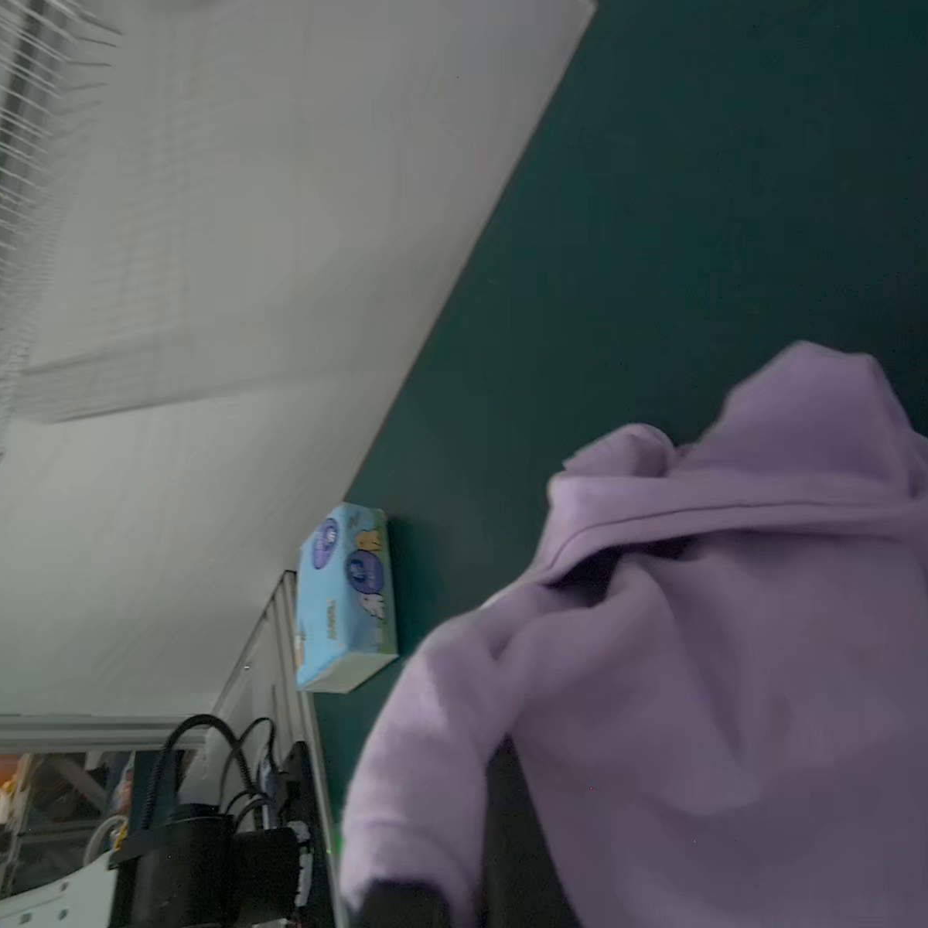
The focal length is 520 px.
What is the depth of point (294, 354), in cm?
56.2
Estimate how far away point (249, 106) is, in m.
0.44
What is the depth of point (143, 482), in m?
0.57
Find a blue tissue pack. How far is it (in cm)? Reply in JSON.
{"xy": [347, 616], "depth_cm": 44.4}
